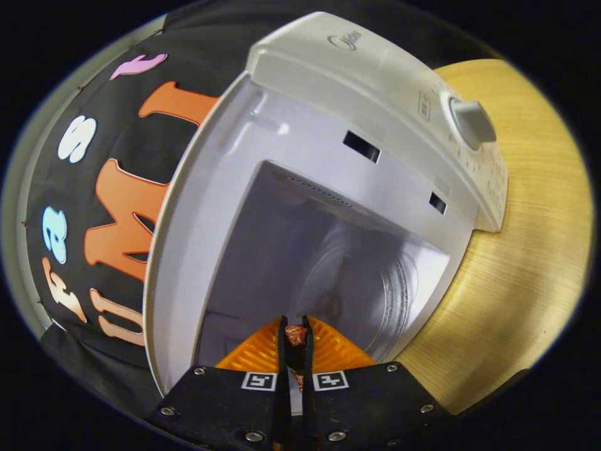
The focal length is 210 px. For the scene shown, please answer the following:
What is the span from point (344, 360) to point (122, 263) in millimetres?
637

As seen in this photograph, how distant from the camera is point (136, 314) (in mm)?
439

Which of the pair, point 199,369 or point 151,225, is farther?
point 151,225

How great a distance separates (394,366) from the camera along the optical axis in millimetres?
60

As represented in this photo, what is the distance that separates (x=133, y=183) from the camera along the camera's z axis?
1.296 ft

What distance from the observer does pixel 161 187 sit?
0.430m

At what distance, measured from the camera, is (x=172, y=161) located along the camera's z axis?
0.433m

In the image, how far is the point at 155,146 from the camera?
0.408 metres

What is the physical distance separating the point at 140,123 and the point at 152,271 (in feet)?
2.078

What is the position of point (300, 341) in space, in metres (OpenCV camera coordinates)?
(0.001, 0.077, 0.100)

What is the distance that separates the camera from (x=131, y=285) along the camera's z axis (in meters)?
0.422

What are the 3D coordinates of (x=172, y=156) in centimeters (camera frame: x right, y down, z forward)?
(-34.5, -21.5, 43.2)

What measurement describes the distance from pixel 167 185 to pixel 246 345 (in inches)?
20.24

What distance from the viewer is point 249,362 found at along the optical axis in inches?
2.84

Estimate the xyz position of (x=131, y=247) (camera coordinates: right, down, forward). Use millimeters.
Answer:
(-477, 68, 411)

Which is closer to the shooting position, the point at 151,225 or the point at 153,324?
the point at 153,324

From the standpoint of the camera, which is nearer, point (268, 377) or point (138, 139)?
point (268, 377)

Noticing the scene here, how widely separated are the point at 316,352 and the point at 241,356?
3.8 cm

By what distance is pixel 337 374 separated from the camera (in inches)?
2.39

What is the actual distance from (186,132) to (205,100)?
0.135 m

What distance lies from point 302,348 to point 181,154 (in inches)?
22.08
